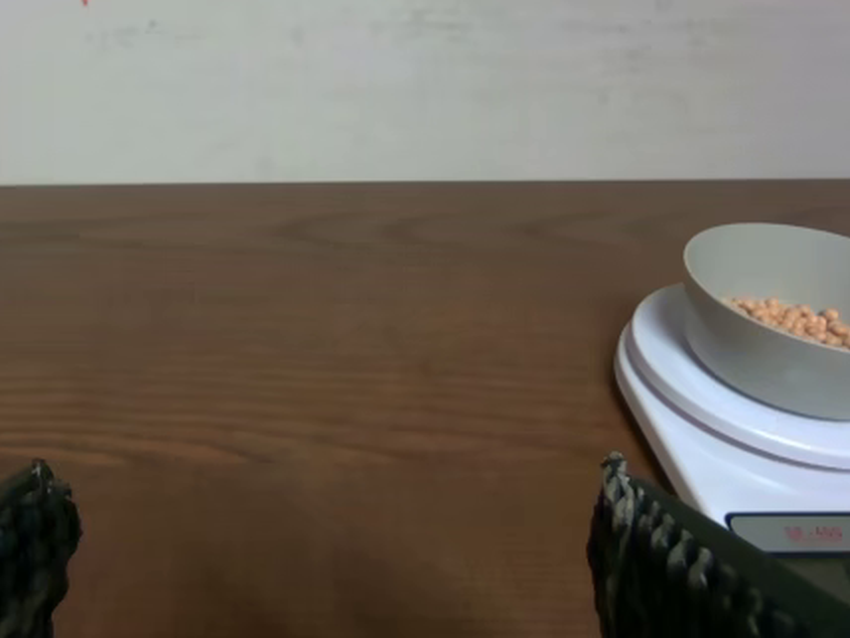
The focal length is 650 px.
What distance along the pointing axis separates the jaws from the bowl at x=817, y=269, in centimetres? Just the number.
24.0
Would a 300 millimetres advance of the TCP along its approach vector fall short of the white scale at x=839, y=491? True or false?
False
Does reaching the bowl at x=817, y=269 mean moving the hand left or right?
right
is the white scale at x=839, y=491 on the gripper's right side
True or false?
True
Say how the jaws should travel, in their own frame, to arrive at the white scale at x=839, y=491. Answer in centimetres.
21.2 right, then 12.8 down, then 13.4 forward
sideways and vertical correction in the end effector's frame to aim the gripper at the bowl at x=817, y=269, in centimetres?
25.6 right, then 7.3 down
